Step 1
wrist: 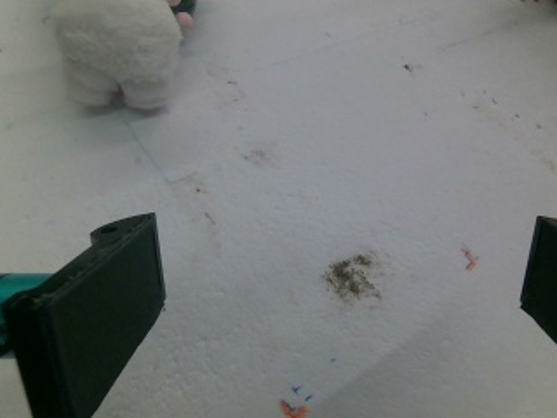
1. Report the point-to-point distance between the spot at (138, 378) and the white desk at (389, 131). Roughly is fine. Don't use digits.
Six inches
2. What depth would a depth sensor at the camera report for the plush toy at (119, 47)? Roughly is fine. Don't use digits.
Six inches
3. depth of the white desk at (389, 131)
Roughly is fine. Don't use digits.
Eight inches
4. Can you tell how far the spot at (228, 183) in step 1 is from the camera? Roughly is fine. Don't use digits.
Seven inches
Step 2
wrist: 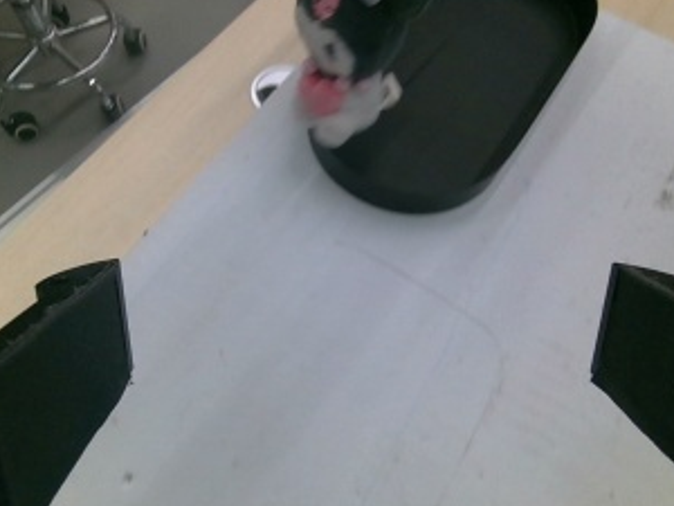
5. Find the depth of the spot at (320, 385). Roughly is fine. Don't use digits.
Eleven inches
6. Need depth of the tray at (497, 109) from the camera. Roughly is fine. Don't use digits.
Fifteen inches
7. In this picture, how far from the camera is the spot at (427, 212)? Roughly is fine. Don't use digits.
Thirteen inches
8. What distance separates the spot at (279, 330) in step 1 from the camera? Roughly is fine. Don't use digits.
Five inches
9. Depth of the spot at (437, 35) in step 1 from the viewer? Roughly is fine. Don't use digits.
Eleven inches
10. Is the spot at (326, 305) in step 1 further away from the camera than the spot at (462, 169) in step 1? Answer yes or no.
No
